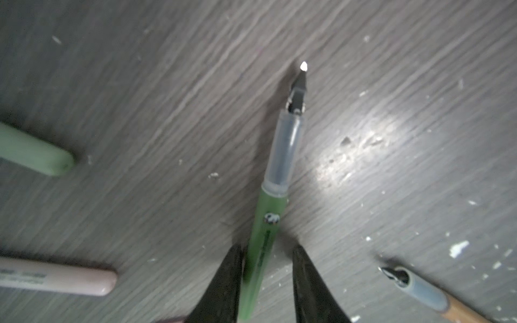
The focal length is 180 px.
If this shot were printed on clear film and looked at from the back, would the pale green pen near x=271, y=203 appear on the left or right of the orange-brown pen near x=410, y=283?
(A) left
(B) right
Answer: B
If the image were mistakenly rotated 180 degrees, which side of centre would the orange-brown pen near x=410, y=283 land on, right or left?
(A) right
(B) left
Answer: B
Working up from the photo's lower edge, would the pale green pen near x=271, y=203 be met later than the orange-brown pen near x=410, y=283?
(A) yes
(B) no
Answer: A
